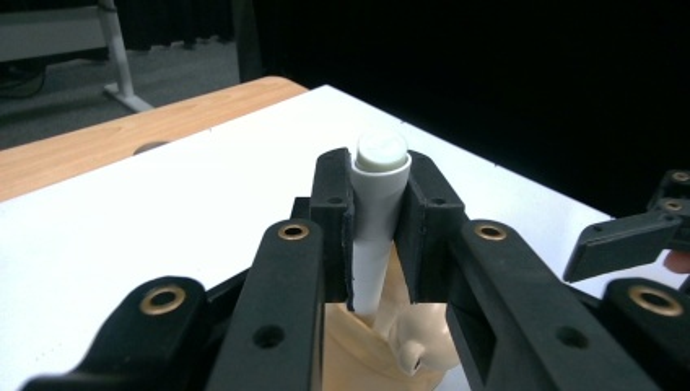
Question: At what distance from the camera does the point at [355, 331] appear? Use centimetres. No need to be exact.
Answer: 14 centimetres

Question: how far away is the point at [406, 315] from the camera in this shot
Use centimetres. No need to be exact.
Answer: 12 centimetres

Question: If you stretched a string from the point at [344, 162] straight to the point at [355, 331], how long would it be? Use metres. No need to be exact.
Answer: 0.07 metres

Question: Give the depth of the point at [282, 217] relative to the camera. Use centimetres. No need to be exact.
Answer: 28 centimetres

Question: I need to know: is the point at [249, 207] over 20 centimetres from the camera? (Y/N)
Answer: Y

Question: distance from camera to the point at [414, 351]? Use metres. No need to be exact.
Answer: 0.11 metres

